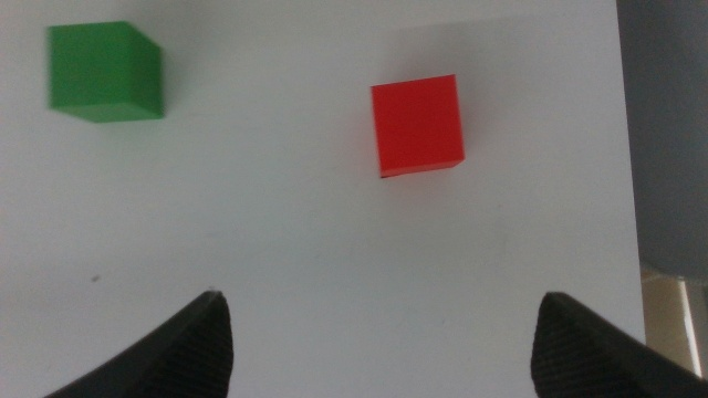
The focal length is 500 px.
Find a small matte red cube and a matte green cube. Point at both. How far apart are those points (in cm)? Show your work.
Small matte red cube: pixel (417, 124), depth ≈ 29.0 cm
Matte green cube: pixel (105, 71), depth ≈ 29.6 cm
Gap across the image ≈ 18.5 cm
Depth gap = 29.6 − 29.0 = 0.6 cm
Distance = √(gap across the image² + depth gap²) = √(18.5² + 0.6²) = 18.5 cm
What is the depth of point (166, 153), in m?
0.346
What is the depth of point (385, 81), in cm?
34.2
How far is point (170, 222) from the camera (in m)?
0.345
